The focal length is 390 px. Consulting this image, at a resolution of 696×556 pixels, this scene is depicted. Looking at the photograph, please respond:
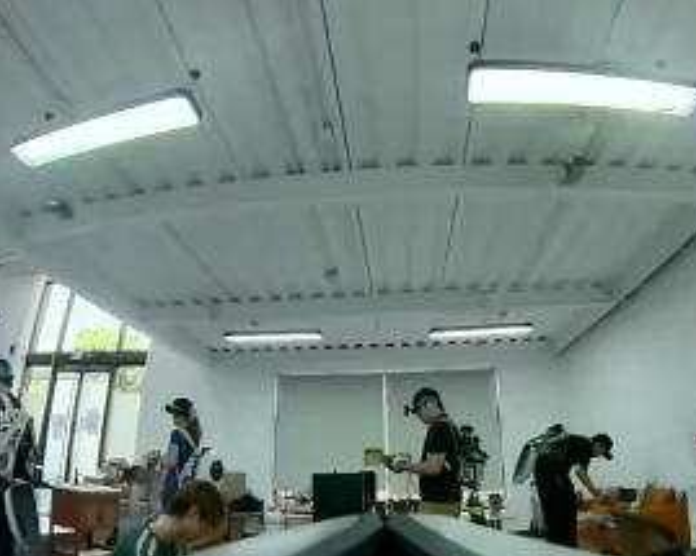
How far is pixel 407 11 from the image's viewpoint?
152.7 cm

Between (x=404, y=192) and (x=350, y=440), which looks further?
(x=350, y=440)

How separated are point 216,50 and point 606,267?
357.4cm

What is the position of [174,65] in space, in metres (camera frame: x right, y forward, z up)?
(-0.852, 1.752, 1.050)

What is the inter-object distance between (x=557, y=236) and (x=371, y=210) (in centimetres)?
154.4

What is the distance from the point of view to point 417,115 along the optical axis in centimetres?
203.5

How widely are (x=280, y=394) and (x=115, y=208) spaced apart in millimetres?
3201

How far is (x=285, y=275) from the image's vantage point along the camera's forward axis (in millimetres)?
3600

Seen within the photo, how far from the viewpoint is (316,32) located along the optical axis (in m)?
1.632

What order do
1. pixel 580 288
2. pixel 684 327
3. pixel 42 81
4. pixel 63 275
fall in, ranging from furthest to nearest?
pixel 580 288 > pixel 63 275 > pixel 684 327 > pixel 42 81

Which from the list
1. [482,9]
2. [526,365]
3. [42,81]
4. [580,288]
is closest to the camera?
[482,9]

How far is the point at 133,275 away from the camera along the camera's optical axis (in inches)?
139.82

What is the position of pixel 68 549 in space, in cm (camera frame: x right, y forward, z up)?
(-250.4, 255.5, -229.8)

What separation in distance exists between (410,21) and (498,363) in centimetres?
396.1

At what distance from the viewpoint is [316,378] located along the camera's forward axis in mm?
4965

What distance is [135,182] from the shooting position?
2479 millimetres

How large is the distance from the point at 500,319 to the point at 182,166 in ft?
11.198

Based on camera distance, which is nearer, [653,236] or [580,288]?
[653,236]

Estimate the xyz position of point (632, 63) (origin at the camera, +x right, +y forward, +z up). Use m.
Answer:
(1.404, 1.580, 1.126)

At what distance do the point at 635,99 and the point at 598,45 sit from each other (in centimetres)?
34.9

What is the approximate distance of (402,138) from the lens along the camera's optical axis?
7.177 ft

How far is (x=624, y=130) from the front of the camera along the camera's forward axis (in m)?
1.959

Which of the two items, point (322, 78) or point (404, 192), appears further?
point (404, 192)
